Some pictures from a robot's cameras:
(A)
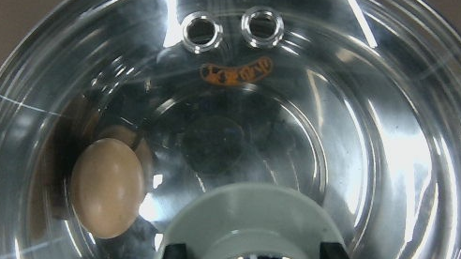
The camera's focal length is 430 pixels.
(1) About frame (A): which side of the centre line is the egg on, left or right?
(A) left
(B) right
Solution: A
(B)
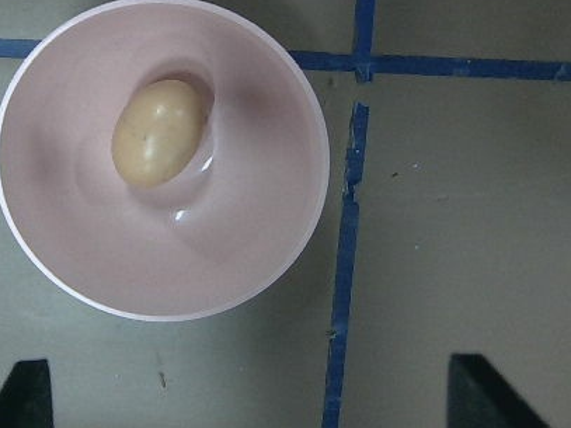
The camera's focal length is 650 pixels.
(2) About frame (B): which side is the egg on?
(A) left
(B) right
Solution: A
